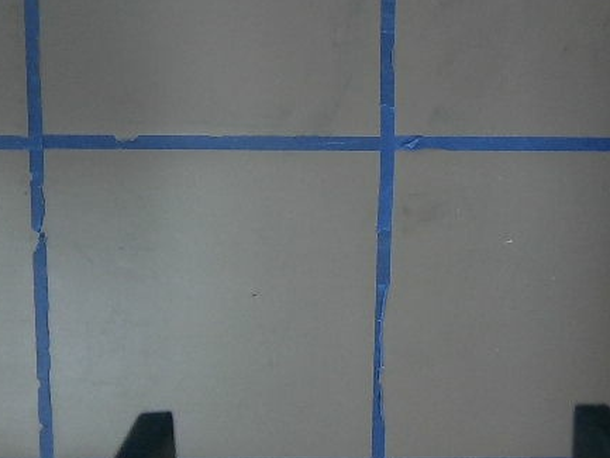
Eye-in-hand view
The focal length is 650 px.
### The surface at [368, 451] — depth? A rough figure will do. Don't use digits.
Forty-nine centimetres

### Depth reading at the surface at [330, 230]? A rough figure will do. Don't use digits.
Forty-six centimetres

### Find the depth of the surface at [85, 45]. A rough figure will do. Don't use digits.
Forty-four centimetres

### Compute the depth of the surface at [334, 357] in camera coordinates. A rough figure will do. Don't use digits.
Forty-eight centimetres

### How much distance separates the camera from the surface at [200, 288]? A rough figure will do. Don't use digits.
Forty-seven centimetres

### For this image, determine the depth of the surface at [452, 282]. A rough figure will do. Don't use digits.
Forty-seven centimetres

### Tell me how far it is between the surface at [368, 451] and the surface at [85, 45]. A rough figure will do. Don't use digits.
Thirty-five centimetres

